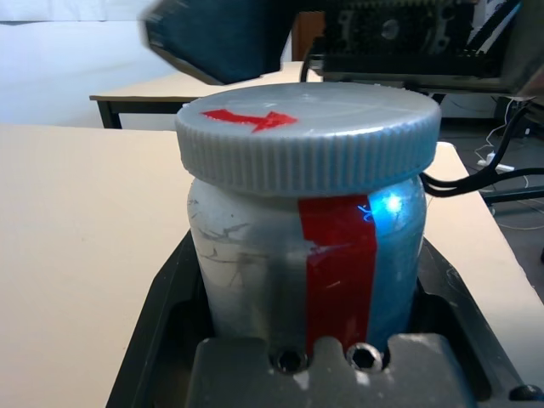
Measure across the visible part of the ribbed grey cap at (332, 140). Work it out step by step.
Actual span ~ 5.4 cm
Edge pixels: (178, 140), (437, 140)
Apparent span = 437 - 178 = 259 px
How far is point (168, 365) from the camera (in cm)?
7.2
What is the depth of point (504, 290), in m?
0.28
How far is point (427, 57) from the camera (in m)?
0.12
